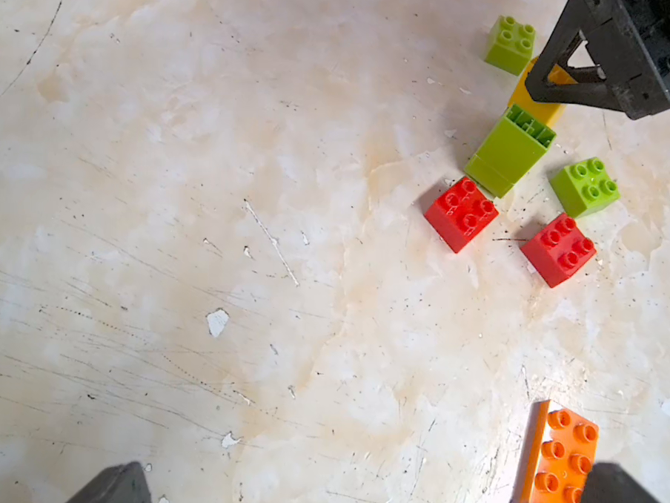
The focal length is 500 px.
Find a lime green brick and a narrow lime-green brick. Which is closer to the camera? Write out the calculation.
Lime green brick: at (584, 186), depth ~ 33.7 cm
Narrow lime-green brick: at (515, 146), depth ~ 29.8 cm
Compare the depths: 29.8 < 33.7
Closer to the camera: narrow lime-green brick
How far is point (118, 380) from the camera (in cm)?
24.1
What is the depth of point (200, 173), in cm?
29.6
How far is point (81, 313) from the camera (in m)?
0.249
